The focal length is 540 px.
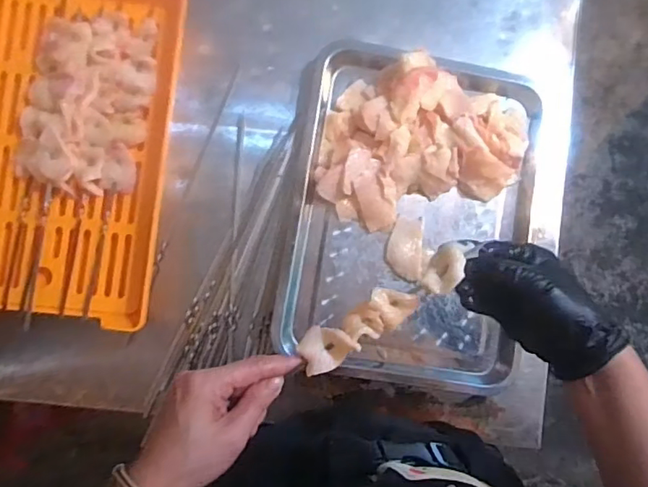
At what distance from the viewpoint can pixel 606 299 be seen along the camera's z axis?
4.473ft

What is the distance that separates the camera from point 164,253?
57.4 cm

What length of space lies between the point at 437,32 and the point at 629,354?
0.408 metres

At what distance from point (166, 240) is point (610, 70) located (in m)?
1.368

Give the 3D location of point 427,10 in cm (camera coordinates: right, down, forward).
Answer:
(11.7, -25.9, 61.4)

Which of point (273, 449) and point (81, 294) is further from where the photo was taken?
point (81, 294)

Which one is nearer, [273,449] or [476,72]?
[273,449]

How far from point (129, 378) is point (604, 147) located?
4.420ft

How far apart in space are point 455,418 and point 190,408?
0.993 feet

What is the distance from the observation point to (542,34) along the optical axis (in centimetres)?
61.8

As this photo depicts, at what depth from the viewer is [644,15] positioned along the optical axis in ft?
4.804

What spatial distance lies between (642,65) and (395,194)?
1.299m

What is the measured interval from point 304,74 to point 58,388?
0.405 metres

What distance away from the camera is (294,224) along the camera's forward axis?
0.569 metres

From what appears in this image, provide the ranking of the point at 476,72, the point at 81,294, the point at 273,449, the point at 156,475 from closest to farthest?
the point at 156,475, the point at 273,449, the point at 81,294, the point at 476,72

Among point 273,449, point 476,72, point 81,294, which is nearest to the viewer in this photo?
point 273,449

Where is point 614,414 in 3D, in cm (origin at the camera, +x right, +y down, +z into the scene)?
(21.4, 12.6, 37.0)

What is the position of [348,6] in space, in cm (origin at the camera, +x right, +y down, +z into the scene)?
(3.0, -26.1, 62.0)

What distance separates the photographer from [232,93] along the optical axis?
23.75 inches

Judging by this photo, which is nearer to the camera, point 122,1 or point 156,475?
point 156,475

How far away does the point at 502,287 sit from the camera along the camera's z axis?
1.310ft

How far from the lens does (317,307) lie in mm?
566

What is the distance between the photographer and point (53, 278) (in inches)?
21.63
